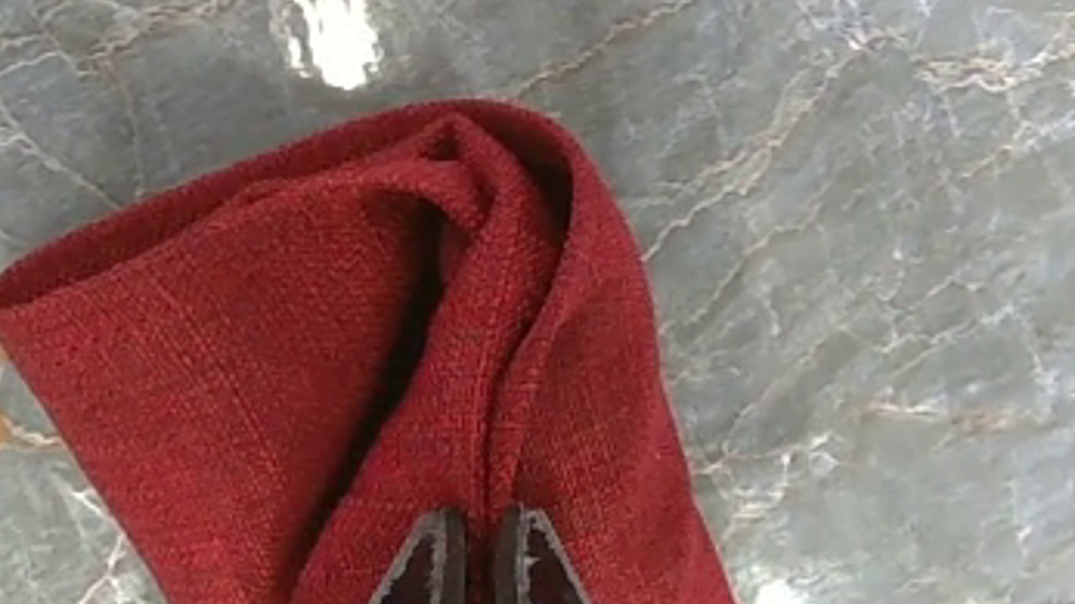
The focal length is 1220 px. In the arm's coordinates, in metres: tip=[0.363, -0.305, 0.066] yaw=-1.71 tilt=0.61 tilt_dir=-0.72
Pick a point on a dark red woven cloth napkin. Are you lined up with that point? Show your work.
Dark red woven cloth napkin: at (391, 305)
Where the gripper would land, going straight down: (366, 388)
Offset right in the picture ~ -0.003 m
Offset up in the picture ~ 0.023 m
Picture right, in the arm's axes = (cos(yaw), sin(yaw)) = (cos(-1.71), sin(-1.71)) = (-0.139, -0.990)
Picture up, in the arm's axes = (-sin(yaw), cos(yaw)) = (0.990, -0.139)
Move = offset right * picture right + offset up * picture up = -0.003 * (-0.139, -0.990) + 0.023 * (0.990, -0.139) = (0.023, 0.000) m
Target = tip + move = (0.363, -0.305) + (0.023, 0.000) = (0.386, -0.305) m
Length of the move = sqrt(0.023**2 + 0.000**2) = 0.023 m
Lined up (within 0.02 m)? 0.023 >= 0.02, so no
